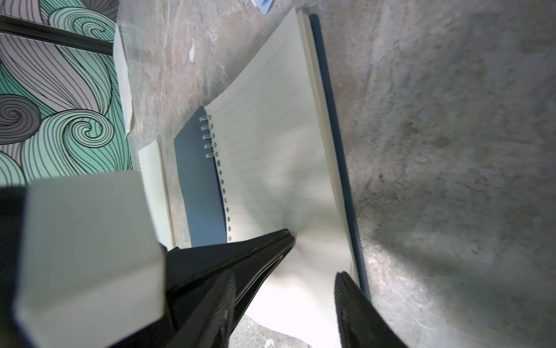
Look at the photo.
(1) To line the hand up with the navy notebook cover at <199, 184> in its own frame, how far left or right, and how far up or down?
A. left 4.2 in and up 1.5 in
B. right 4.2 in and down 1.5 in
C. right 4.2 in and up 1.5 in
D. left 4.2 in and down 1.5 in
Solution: D.
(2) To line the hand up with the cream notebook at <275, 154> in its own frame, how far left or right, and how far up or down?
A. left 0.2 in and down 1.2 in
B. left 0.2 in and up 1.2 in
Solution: B.
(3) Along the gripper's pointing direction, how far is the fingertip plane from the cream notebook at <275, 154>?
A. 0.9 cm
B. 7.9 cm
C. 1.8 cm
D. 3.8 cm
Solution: B.
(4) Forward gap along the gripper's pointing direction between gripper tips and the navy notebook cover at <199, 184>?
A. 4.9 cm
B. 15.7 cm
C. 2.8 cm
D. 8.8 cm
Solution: B.
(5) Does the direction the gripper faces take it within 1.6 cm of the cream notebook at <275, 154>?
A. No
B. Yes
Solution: A.
